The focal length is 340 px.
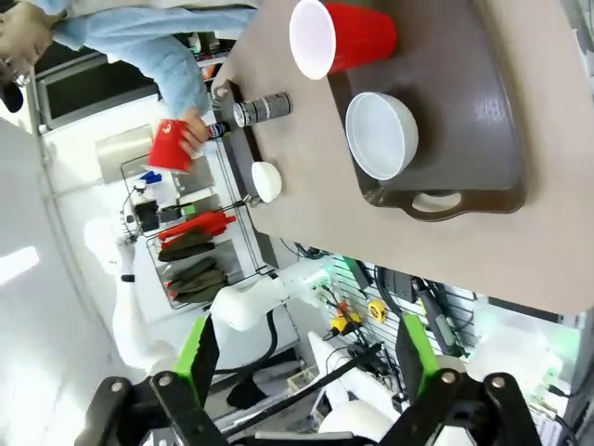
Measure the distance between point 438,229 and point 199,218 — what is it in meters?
3.723

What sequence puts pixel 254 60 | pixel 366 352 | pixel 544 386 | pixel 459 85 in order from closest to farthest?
pixel 459 85 < pixel 544 386 < pixel 254 60 < pixel 366 352

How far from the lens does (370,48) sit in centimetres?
34.4

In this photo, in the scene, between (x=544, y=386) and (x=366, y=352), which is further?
(x=366, y=352)

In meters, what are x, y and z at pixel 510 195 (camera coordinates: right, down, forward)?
(0.224, -0.036, 0.303)

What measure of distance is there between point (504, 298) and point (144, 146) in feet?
13.723

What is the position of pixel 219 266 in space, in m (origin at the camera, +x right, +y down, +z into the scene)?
(-1.005, 0.467, 4.219)

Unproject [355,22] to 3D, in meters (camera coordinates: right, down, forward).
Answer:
(0.063, -0.228, 0.318)

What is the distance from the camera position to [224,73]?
0.986 m

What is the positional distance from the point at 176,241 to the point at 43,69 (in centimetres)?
308.2

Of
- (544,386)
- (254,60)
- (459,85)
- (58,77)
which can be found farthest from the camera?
(58,77)

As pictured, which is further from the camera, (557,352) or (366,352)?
(366,352)

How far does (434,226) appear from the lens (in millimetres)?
443

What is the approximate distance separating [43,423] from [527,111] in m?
3.314

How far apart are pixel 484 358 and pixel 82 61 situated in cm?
492.4

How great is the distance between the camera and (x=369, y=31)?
1.087 ft

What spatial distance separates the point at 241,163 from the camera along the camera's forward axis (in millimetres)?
1145

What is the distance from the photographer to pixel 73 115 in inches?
134.75

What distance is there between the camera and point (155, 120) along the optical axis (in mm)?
3772

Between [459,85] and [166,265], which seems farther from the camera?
[166,265]

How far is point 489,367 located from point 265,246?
4.060 m

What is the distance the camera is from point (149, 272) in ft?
12.720

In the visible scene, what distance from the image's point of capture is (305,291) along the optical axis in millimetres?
1151
